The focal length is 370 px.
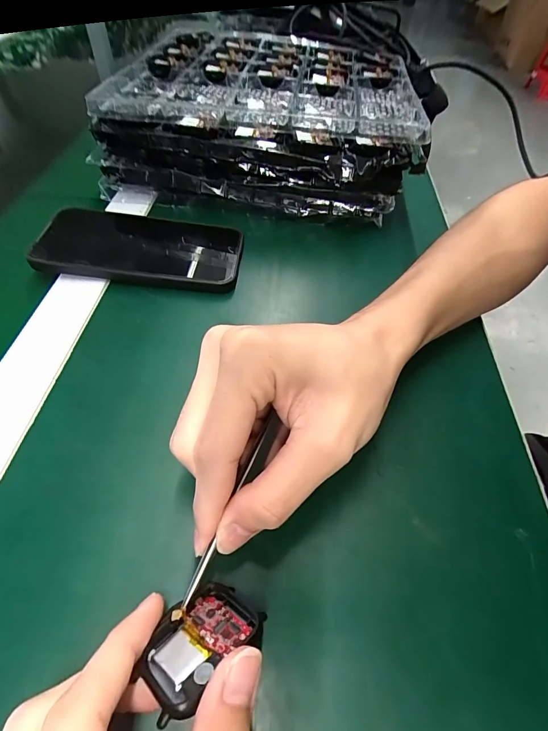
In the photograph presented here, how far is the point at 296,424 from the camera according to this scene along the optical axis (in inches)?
6.47

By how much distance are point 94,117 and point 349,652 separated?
1.383ft

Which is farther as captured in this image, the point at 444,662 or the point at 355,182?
the point at 355,182

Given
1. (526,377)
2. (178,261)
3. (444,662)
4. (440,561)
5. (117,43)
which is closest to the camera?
(444,662)

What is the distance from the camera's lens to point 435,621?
0.562 ft

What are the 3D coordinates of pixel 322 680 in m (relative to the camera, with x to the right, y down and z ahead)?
(0.021, 0.134, 0.157)

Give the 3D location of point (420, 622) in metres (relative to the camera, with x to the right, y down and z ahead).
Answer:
(0.068, 0.120, 0.171)

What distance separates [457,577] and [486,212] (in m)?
0.264

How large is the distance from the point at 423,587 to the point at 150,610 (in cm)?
12.7

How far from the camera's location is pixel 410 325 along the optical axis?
0.208 m

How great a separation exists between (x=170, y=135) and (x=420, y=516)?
1.139ft

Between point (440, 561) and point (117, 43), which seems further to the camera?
point (117, 43)

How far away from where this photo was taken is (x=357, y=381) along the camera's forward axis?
0.171 meters

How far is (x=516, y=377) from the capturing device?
3.799ft

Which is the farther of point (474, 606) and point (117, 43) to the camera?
point (117, 43)

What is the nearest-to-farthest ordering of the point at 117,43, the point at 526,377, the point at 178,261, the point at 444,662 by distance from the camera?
the point at 444,662 → the point at 178,261 → the point at 526,377 → the point at 117,43

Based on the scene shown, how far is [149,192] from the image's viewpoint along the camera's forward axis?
14.30 inches

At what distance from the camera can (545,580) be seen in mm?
184

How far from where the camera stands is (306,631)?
0.168 m

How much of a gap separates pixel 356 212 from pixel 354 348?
211 millimetres

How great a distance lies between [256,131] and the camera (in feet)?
1.062

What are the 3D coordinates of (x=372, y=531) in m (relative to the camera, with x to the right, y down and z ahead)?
(0.052, 0.088, 0.195)

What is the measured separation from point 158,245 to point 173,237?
2.2cm
